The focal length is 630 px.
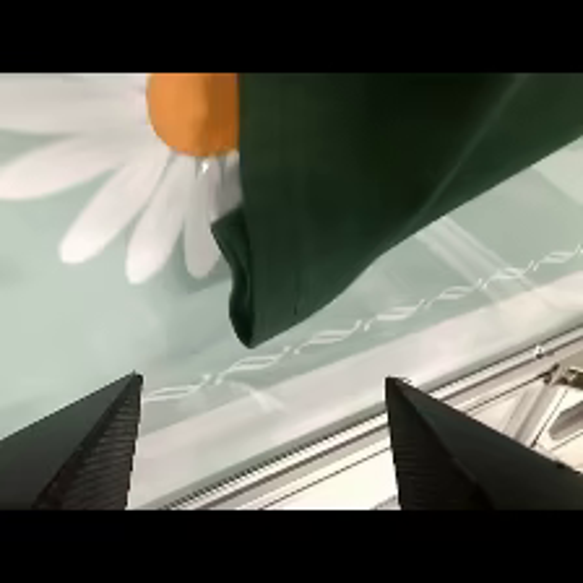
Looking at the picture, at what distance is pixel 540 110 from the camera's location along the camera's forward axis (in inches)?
8.99

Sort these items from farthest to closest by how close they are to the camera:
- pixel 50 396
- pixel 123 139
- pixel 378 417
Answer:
pixel 378 417
pixel 50 396
pixel 123 139

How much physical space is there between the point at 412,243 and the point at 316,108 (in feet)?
0.293

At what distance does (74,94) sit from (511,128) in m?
0.156

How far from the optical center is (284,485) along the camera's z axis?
0.314 metres

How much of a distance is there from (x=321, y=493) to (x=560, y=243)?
18.3cm

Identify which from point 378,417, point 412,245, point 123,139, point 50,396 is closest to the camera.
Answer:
point 123,139

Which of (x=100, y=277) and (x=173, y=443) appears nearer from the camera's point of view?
(x=100, y=277)

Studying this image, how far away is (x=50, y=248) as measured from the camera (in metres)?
0.170

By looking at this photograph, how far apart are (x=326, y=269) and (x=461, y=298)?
10.1cm

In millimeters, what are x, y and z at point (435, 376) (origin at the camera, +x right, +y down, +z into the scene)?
(88, 40, 336)

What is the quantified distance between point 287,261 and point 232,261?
0.020 m

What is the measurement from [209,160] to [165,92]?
25mm

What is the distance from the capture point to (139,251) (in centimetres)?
18.5

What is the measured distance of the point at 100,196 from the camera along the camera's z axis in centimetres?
16.8

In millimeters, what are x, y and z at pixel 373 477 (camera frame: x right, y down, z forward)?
(60, 104, 370)

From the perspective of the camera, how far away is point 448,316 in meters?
0.302

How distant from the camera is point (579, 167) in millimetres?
278

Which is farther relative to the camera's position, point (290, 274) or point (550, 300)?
point (550, 300)

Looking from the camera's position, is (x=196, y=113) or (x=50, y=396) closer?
(x=196, y=113)

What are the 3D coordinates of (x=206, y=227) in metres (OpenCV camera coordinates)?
(-0.020, -0.023, 0.192)

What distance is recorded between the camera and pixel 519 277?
31.3cm

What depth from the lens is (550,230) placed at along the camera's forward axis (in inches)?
11.79
